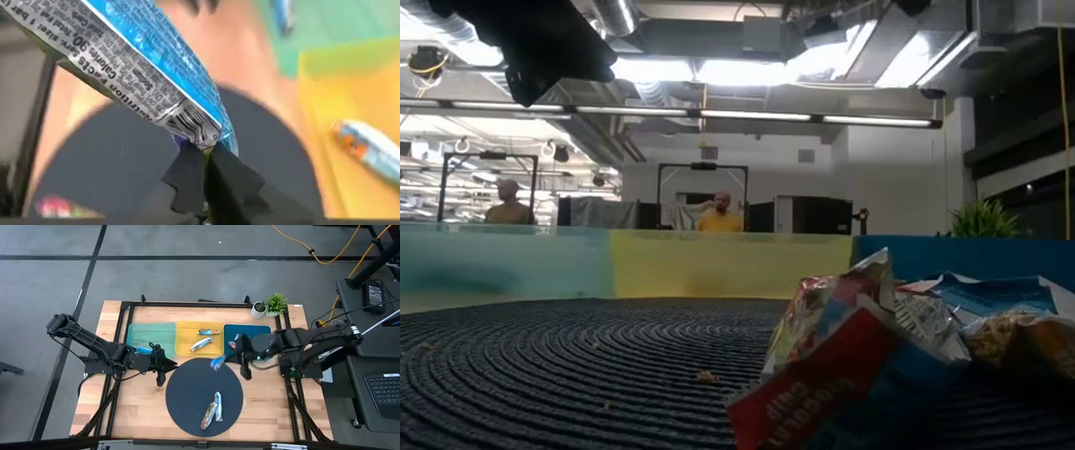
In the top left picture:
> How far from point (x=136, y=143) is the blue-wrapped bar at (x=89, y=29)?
37.0 centimetres
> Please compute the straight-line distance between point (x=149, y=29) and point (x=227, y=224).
6.1 centimetres
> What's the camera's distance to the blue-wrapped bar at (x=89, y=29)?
7.9 centimetres
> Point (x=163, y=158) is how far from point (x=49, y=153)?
18.9 centimetres
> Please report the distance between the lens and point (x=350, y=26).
49.6 centimetres
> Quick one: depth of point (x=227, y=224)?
7.7 centimetres
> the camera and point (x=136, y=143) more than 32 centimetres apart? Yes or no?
Yes
